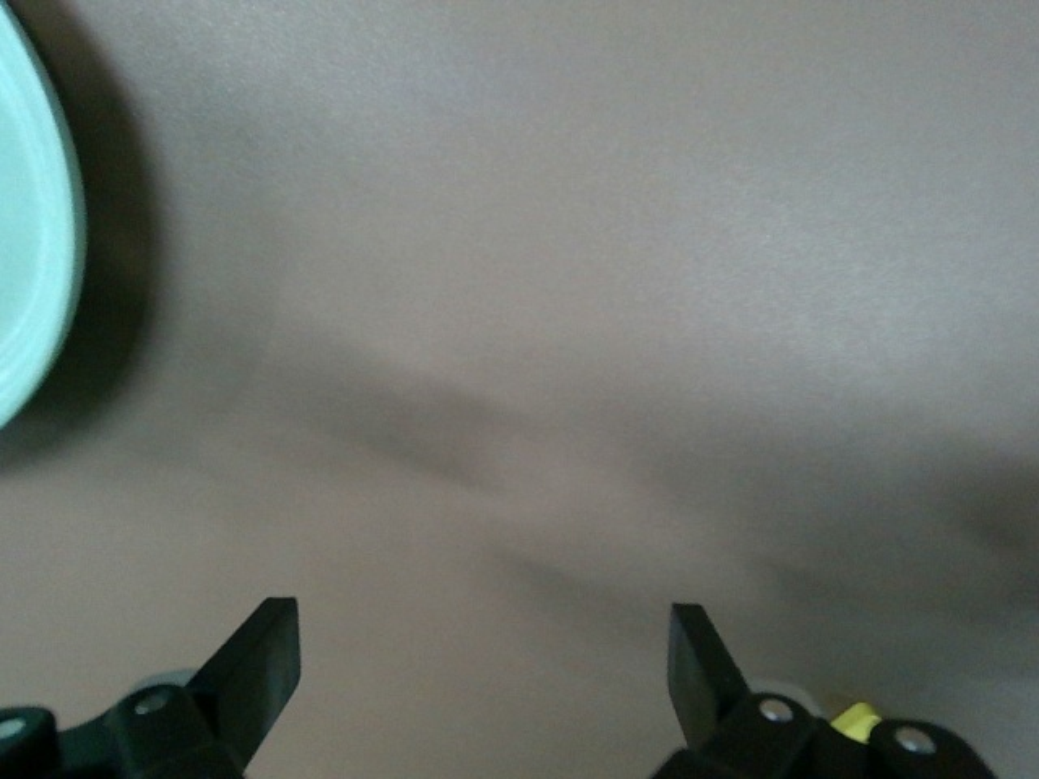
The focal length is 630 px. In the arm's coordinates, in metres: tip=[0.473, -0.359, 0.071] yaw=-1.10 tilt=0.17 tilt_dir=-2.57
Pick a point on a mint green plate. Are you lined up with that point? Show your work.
Mint green plate: pixel (30, 117)
Where the gripper would land: (493, 508)
Offset right in the image ≈ -0.125 m
Offset up in the image ≈ 0.136 m
Image right, in the arm's axes = (cos(yaw), sin(yaw)) = (cos(-1.10), sin(-1.10)) = (0.454, -0.891)
Image up, in the arm's axes = (-sin(yaw), cos(yaw)) = (0.891, 0.454)
Move = offset right × image right + offset up × image up = -0.125 × (0.454, -0.891) + 0.136 × (0.891, 0.454) = (0.064, 0.173) m
Goal = tip + move = (0.473, -0.359) + (0.064, 0.173) = (0.537, -0.186) m
Length of the move = √(0.064² + 0.173²) = 0.184 m
Lined up (within 0.02 m)? 0.184 ≥ 0.02, so no
